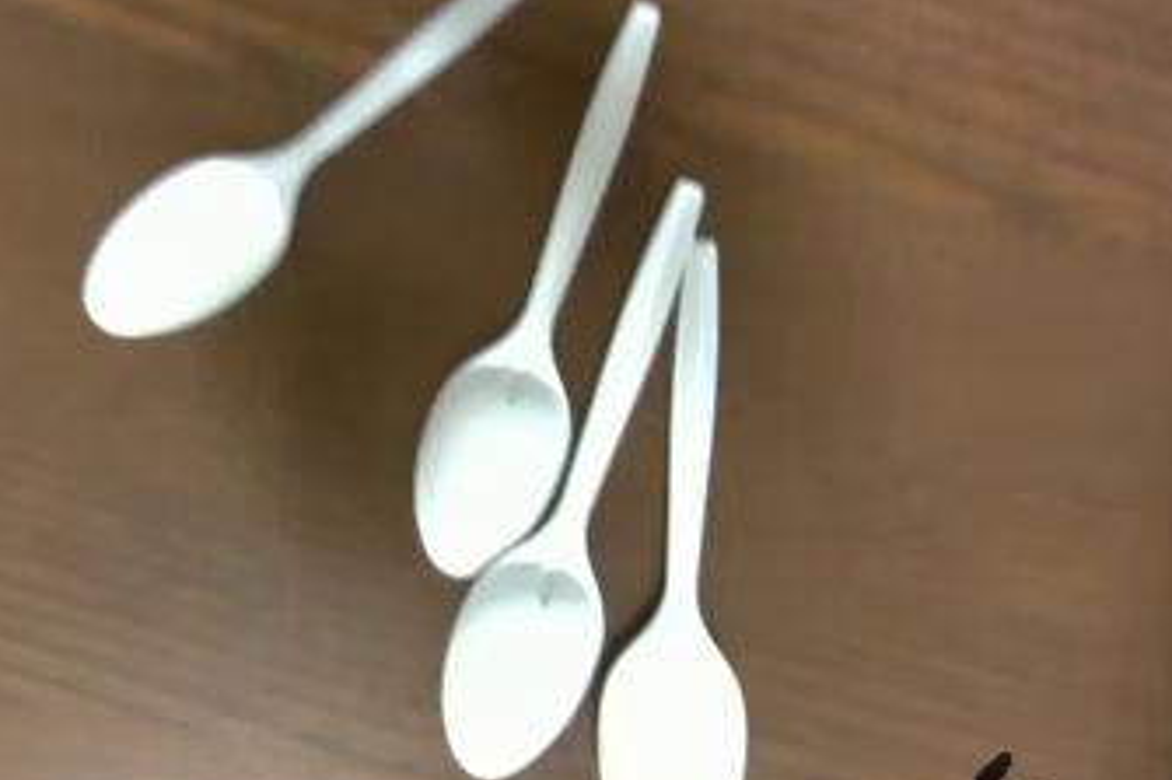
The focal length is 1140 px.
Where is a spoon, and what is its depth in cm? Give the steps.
Location: (495, 438)
Endpoints: (451, 575), (642, 1)
Size in pixels = √((642 − 451)² + (575 − 1)²) = 605 px
True size ≈ 17.2 cm
Distance from the camera = focal length × true size ÷ size in pixels = 1140 × 17.2 ÷ 605 = 32.4 cm
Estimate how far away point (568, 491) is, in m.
0.303
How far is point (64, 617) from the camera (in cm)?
29.6
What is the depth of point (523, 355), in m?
0.307
